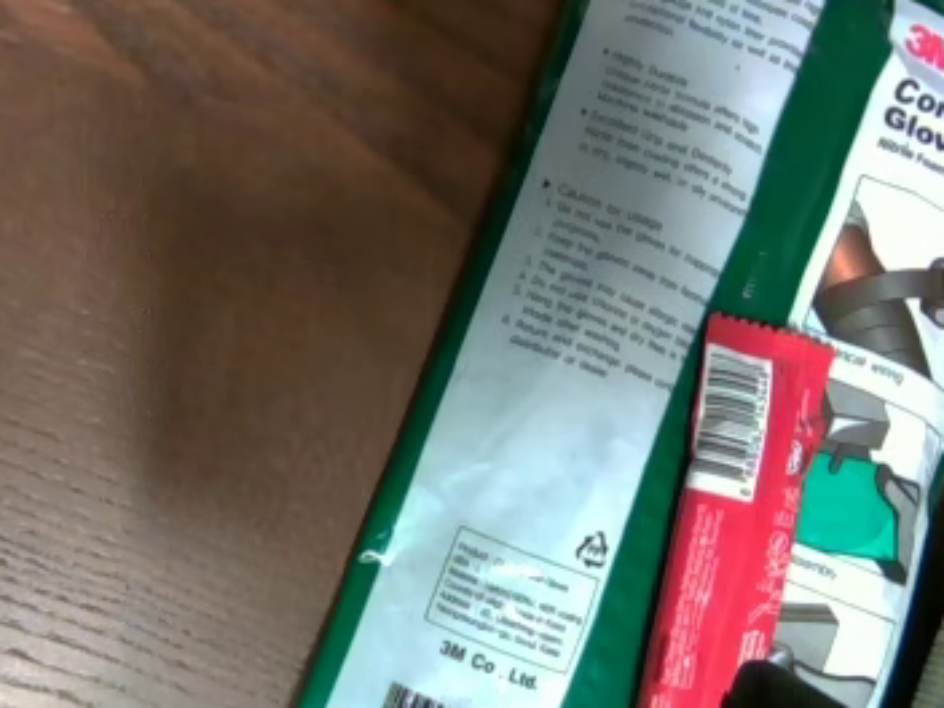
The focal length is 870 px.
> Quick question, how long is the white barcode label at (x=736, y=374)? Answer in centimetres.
Approx. 3.2 cm
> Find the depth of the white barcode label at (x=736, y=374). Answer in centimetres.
Approx. 19.4 cm
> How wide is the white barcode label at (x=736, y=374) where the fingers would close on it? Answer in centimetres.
Approx. 1.5 cm
